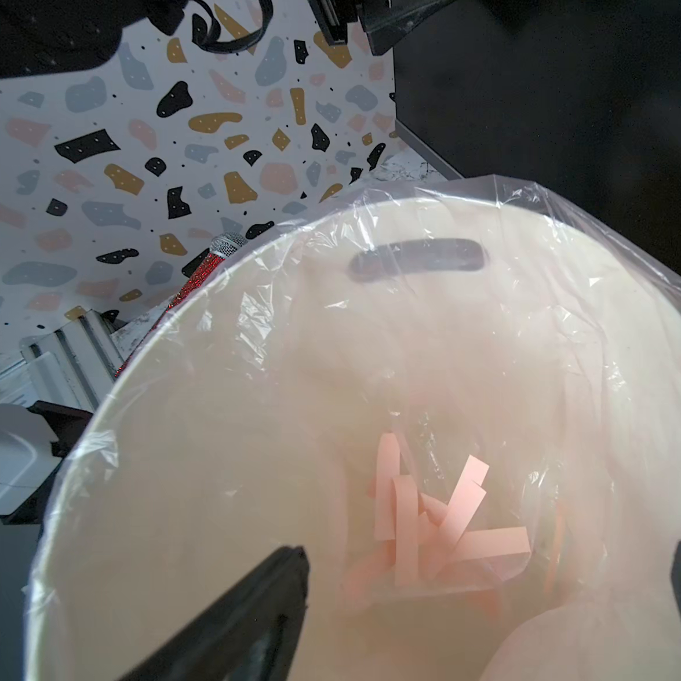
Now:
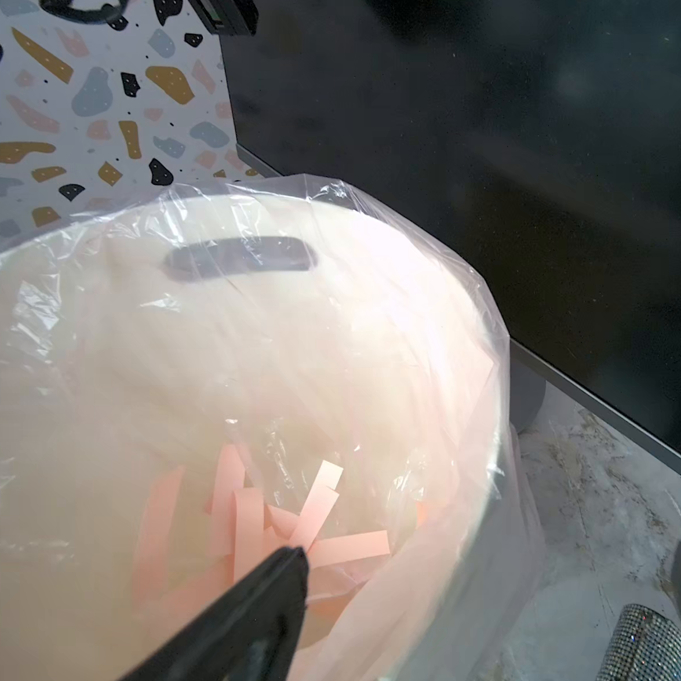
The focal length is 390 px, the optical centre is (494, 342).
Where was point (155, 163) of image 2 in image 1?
[316, 128]
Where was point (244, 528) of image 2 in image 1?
[402, 514]
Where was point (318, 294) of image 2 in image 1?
[487, 296]
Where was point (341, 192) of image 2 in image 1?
[534, 197]
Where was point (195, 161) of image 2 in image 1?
[347, 125]
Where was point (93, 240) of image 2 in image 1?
[296, 249]
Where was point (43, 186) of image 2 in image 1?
[232, 153]
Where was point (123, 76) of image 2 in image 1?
[295, 43]
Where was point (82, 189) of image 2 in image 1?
[259, 154]
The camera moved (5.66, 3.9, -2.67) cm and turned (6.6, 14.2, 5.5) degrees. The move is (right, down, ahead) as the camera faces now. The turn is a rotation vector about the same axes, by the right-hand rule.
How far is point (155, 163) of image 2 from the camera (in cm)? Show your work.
In image 1: (316, 128)
Lens distortion: small, but non-square pixels can throw off triangulation
Estimated depth ≈ 60.9 cm
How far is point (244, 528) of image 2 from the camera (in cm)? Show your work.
In image 1: (402, 514)
Lens distortion: small, but non-square pixels can throw off triangulation
Estimated depth ≈ 29.2 cm
